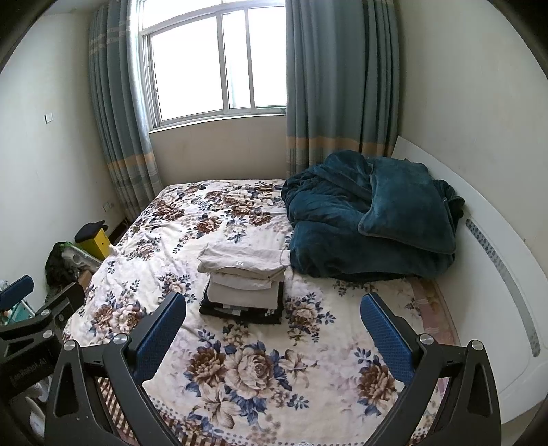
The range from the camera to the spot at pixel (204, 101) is 114.8 centimetres.
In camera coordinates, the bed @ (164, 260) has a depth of 70.8 centimetres.
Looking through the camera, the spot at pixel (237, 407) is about 34.3 centimetres away.
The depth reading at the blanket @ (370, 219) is 51.8 centimetres.
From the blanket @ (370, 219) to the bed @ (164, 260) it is 70.6 centimetres.
